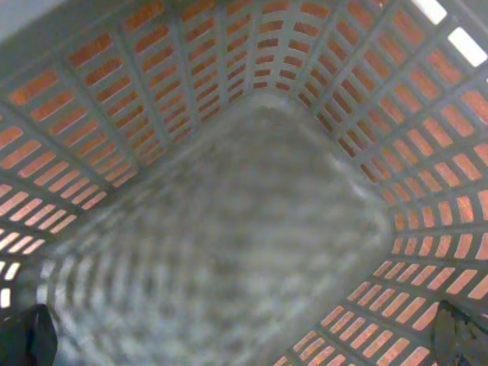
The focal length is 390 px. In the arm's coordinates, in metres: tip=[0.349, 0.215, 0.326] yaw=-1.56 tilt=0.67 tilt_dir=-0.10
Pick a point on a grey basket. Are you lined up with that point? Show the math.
Grey basket: pixel (183, 152)
Going straight down, the gripper lands at: (219, 282)
Offset right in the picture ≈ -0.043 m
Offset up in the picture ≈ 0.136 m
Picture right, in the arm's axes = (cos(yaw), sin(yaw)) = (cos(-1.56), sin(-1.56)) = (0.011, -1.000)
Picture up, in the arm's axes = (-sin(yaw), cos(yaw)) = (1.000, 0.011)
Move = offset right × picture right + offset up × picture up = -0.043 × (0.011, -1.000) + 0.136 × (1.000, 0.011) = (0.136, 0.044) m
New position = tip + move = (0.349, 0.215) + (0.136, 0.044) = (0.485, 0.259) m
Length of the move = √(0.136² + 0.044²) = 0.143 m
Lined up (within 0.02 m)? 0.143 ≥ 0.02, so no
